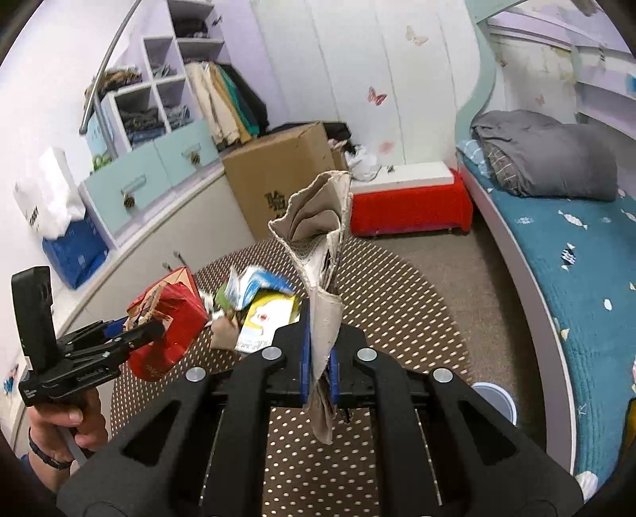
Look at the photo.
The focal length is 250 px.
**I need to know which is nearer the camera, the spot at pixel [430, 249] or the spot at pixel [294, 150].
1) the spot at pixel [294, 150]
2) the spot at pixel [430, 249]**
1)

**I need to know which is nearer the camera, the spot at pixel [158, 201] or the spot at pixel [352, 108].
1) the spot at pixel [158, 201]
2) the spot at pixel [352, 108]**
1)

**I need to know which is nearer the camera, the spot at pixel [295, 47] or the spot at pixel [436, 309].
1) the spot at pixel [436, 309]
2) the spot at pixel [295, 47]**
1)

**How far back from the lens is the spot at pixel [350, 78]?
1) 2.4 m
2) 1.3 m**
2)

**How far does the spot at pixel [352, 108] sit from the spot at pixel [350, 78]?
1) 0.3 m
2) 0.2 m
3) 0.5 m**
2)

